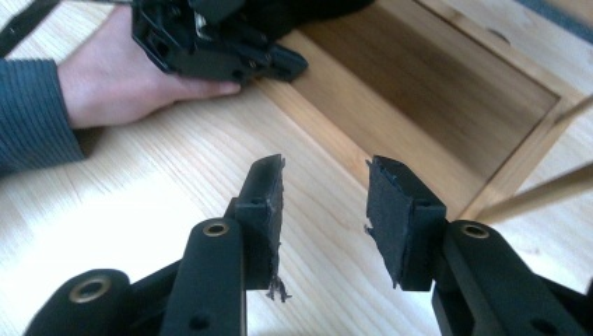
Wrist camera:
(1) What's the distance to point (x=139, y=55) from the camera position?
A) 13.8 inches
B) 8.4 inches
Solution: B
(2) In three-dimensional space, how far apart are point (x=493, y=53) and point (x=360, y=151)?
A) 1.9 inches
B) 7.4 inches
C) 4.7 inches
D) 3.0 inches
Solution: B
(3) Is point (x=249, y=55) nearer the camera than point (x=467, y=80) is?
A) Yes
B) No
Solution: A
(4) If I'm looking through this camera, how far away is point (x=105, y=265)?
A) 4.4 inches
B) 8.9 inches
Solution: B
